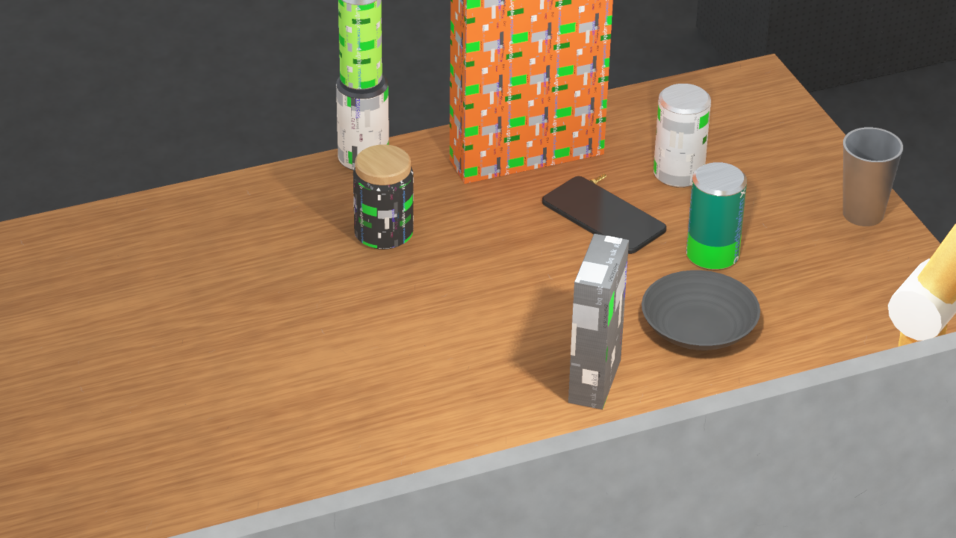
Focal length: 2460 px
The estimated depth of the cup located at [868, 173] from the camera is 3.05 metres.
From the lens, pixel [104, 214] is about 3.10 metres away.
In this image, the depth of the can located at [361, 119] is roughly 3.13 metres.
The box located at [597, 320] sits 2.75 metres from the camera.
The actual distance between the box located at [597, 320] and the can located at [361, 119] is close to 0.53 metres.
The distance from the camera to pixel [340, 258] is 3.04 metres.
